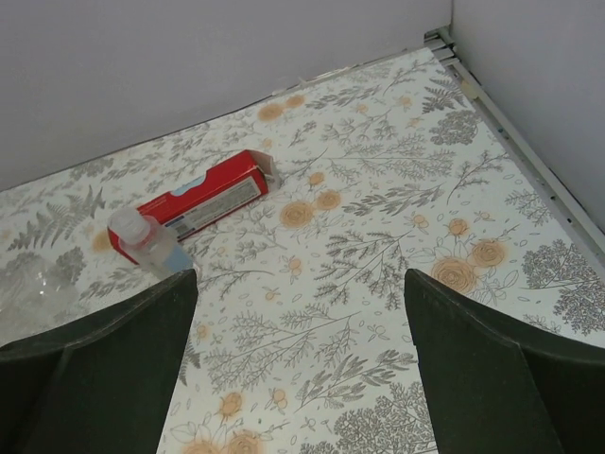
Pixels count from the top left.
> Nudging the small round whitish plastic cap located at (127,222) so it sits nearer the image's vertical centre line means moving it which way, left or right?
right
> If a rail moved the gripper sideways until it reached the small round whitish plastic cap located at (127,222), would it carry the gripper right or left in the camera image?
left
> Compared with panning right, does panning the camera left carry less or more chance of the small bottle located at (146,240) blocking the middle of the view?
more
